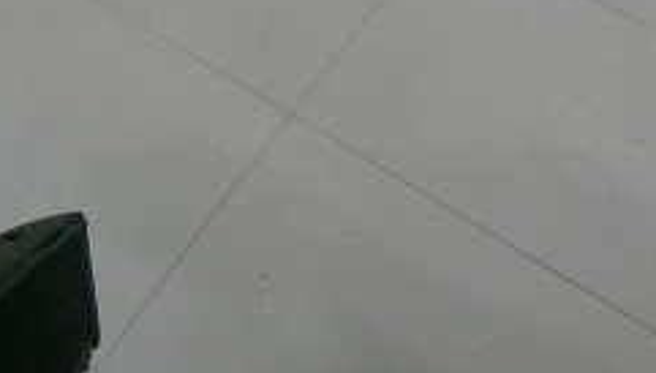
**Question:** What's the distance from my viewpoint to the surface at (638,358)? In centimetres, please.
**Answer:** roughly 15.7 centimetres

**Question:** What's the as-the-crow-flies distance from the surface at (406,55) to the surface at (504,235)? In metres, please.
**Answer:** roughly 0.067 metres

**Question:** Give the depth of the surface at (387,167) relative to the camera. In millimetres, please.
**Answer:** roughly 179 millimetres

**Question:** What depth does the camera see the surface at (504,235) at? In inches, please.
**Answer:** roughly 6.7 inches

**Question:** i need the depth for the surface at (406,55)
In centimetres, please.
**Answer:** roughly 19.4 centimetres

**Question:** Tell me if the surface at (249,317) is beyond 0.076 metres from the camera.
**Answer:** yes

